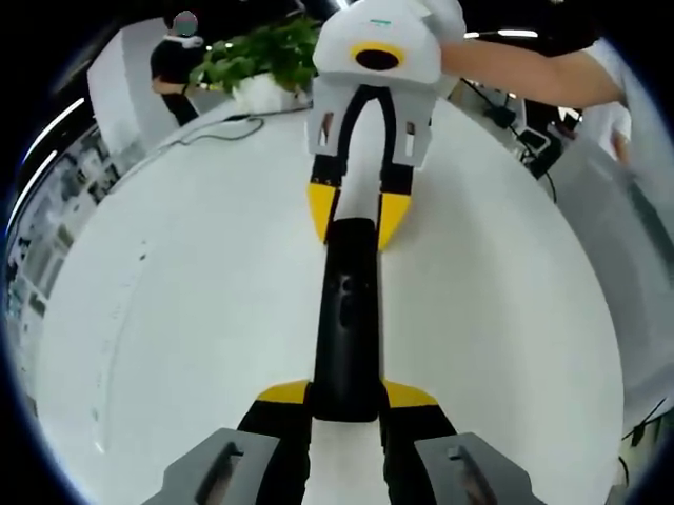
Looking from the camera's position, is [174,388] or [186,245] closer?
[174,388]

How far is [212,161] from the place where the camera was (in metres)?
0.321

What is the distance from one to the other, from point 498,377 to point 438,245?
0.414ft

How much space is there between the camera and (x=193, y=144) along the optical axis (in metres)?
0.414

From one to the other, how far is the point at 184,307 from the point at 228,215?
116 millimetres

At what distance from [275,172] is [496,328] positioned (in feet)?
1.023

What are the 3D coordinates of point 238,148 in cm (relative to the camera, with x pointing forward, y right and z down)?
(34.5, -21.1, -23.3)

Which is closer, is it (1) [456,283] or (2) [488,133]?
(1) [456,283]

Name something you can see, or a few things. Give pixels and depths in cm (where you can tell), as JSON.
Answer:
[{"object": "potted plant", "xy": [263, 57]}, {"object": "white table", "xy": [191, 317], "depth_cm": 15.4}, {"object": "black remote control", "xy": [345, 317], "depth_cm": 12.9}]

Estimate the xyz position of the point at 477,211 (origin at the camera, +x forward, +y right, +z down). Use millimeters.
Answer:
(222, 149, -67)

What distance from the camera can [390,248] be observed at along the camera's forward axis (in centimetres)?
19.1

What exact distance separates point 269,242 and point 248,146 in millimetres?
280

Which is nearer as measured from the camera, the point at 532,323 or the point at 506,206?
the point at 532,323

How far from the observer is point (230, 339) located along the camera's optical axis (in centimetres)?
14.6

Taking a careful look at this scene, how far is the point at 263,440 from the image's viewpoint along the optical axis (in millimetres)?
52

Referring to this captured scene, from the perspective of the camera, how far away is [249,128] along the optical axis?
1.384 feet

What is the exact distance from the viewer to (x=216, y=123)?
52.0 cm

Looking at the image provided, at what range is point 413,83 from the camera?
0.111 m
